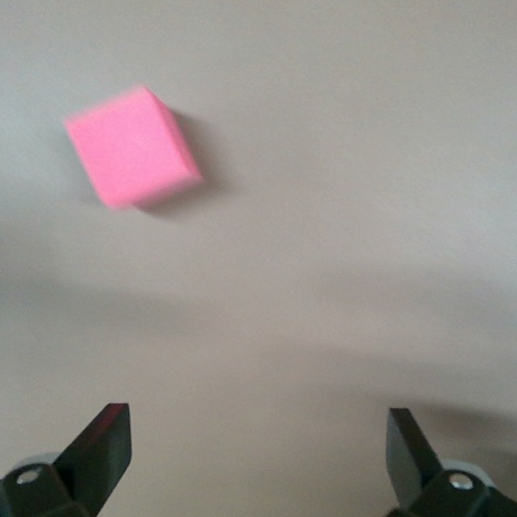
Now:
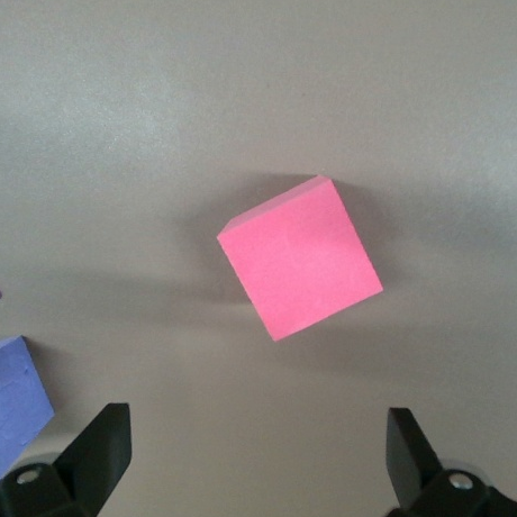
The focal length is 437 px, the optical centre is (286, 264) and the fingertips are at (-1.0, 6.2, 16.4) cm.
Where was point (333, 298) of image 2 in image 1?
[149, 175]
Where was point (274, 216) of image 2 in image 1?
[107, 111]
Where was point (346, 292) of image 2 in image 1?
[160, 171]
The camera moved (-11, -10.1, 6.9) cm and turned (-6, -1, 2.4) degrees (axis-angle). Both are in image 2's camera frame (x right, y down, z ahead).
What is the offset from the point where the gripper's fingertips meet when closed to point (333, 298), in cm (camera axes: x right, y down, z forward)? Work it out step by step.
In image 1: (149, 175)
Lens distortion: small
With the camera's turn undone = (149, 175) rotated by (6, 1, -2.4) degrees = (149, 133)
Disparity in x = 149 − 333 = -184 px
Pixels from centre = 149 − 286 = -137 px
Depth = (focal length × move right − pixels from centre × move ahead) ÷ disparity = (437 × (-11) − (-137) × 6.9) ÷ (-184) = (-4807 − (-945.3)) ÷ (-184) = -3861.7 ÷ (-184) = 21.0 cm
Right of the camera = (x − centre x) × depth ÷ focal length = (333 − 286) × 21.0 ÷ 437 = 2.3 cm
Down from the camera = (y − centre y) × depth ÷ focal length = (298 − 264) × 21.0 ÷ 437 = 1.6 cm
From the fingertips = (right, down, depth) − fingertips = (2.3, 1.6, 21.0) − (-1.0, 6.2, 16.4) = (3.3, -4.6, 4.6) cm
Between the fingers? no
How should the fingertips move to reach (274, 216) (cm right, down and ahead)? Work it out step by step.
In image 1: (107, 111)
Lens distortion: small
With the camera's turn undone = (107, 111) rotated by (6, 1, -2.4) degrees = (101, 67)
Disparity in x = 101 − 274 = -173 px
Pixels from centre = 101 − 286 = -185 px
Depth = (focal length × move right − pixels from centre × move ahead) ÷ disparity = (437 × (-11) − (-185) × 6.9) ÷ (-173) = (-4807 − (-1276.5)) ÷ (-173) = -3530.5 ÷ (-173) = 20.4 cm
Right of the camera = (x − centre x) × depth ÷ focal length = (274 − 286) × 20.4 ÷ 437 = -0.6 cm
Down from the camera = (y − centre y) × depth ÷ focal length = (216 − 264) × 20.4 ÷ 437 = -2.2 cm
From the fingertips = (right, down, depth) − fingertips = (-0.6, -2.2, 20.4) − (-1.0, 6.2, 16.4) = (0.4, -8.4, 4.0) cm
Between the fingers? no
